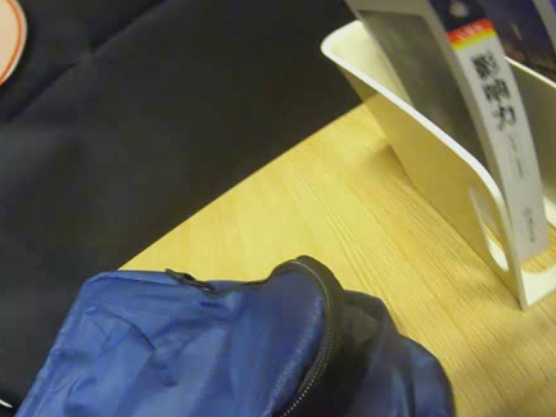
**how far away is point [446, 164] from the camera in this shot
Use inches.**
10.7

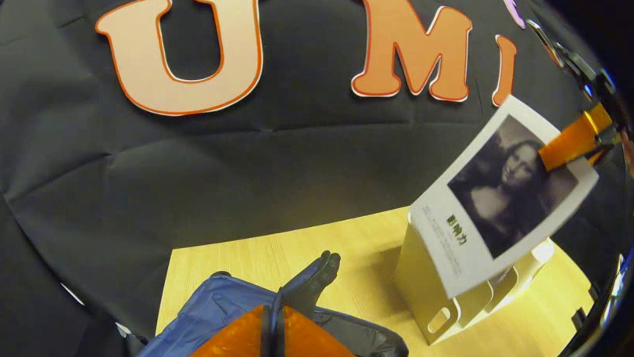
**how far away is point [183, 345] from the camera in this shot
Use inches.**
10.1

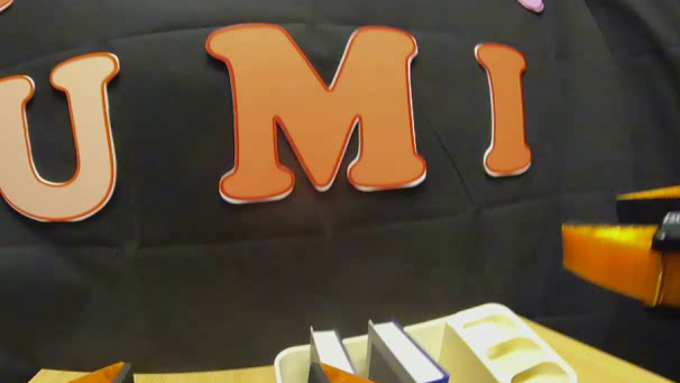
**how far away is point [375, 254] from the camera in this shot
Use inches.**
26.5

